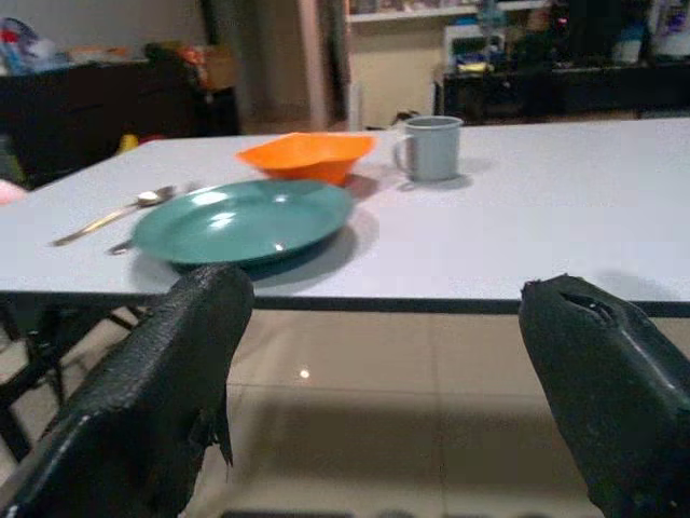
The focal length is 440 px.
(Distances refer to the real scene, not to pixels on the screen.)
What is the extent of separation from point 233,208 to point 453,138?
0.305 metres

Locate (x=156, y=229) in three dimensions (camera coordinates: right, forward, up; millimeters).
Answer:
(-202, 460, 32)

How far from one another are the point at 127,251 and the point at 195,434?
455 millimetres

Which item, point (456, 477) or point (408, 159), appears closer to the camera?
point (408, 159)

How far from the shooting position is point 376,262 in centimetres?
41.1

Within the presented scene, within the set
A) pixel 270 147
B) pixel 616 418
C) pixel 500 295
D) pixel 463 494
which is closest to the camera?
pixel 616 418

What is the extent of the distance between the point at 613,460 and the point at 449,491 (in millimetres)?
956

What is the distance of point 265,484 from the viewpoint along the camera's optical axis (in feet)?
3.088

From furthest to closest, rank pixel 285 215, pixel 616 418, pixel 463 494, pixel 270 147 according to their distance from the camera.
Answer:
pixel 463 494 → pixel 270 147 → pixel 285 215 → pixel 616 418

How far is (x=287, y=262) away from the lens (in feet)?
1.373

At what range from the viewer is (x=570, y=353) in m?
0.078

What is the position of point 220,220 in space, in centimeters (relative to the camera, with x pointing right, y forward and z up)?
(-14.8, 50.7, 4.5)

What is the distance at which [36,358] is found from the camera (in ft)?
2.334

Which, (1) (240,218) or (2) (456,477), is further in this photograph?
(2) (456,477)

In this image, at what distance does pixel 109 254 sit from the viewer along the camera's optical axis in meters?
0.468

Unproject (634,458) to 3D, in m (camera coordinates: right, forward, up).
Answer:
(0.041, 0.063, -0.028)

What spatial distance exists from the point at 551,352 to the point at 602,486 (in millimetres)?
24

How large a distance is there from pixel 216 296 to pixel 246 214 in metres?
0.450

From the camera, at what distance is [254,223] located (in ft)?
1.613

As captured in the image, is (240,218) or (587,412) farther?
(240,218)

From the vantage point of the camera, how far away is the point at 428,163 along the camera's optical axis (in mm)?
596

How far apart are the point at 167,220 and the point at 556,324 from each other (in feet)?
1.531

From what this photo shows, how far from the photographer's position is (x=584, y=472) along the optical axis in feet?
0.249
